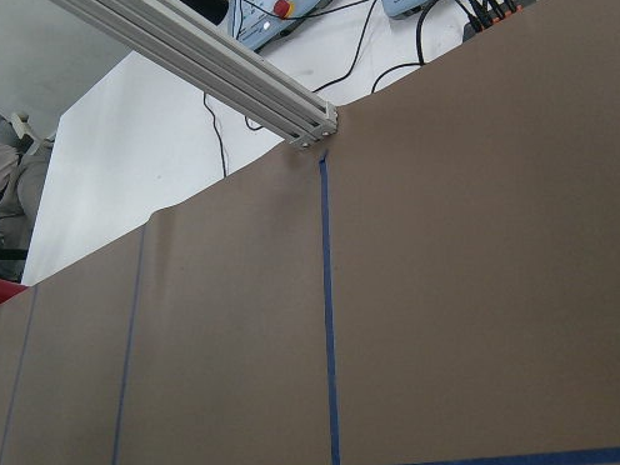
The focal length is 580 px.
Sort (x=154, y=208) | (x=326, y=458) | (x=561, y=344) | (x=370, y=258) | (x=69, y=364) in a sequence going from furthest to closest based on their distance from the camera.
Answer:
(x=154, y=208) → (x=69, y=364) → (x=370, y=258) → (x=326, y=458) → (x=561, y=344)

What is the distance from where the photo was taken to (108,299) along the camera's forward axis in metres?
0.956

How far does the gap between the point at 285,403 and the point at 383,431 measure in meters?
0.128

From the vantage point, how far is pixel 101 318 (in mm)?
949

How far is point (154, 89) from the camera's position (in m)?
1.354

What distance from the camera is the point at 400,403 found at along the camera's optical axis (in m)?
0.511

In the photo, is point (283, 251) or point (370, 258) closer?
point (370, 258)

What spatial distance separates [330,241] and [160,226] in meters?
0.371

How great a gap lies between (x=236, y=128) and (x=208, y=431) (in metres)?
0.559

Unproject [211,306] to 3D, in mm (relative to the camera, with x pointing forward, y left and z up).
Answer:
(748, 127, -96)

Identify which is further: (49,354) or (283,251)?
(49,354)

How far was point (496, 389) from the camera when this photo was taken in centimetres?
45.6

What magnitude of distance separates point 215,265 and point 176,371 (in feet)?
0.479

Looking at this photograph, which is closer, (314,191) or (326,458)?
(326,458)

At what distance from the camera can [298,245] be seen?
26.33 inches

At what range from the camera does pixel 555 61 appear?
1.667 feet

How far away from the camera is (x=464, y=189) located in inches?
21.03

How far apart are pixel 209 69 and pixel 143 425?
0.478m

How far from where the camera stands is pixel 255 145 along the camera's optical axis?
3.234 ft

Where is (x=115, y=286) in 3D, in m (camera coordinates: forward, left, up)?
(0.949, 0.319, -0.089)

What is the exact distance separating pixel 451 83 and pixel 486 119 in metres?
0.067

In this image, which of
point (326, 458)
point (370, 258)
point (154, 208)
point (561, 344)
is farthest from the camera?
point (154, 208)

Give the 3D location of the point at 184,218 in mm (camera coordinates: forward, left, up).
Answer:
(866, 189, 22)
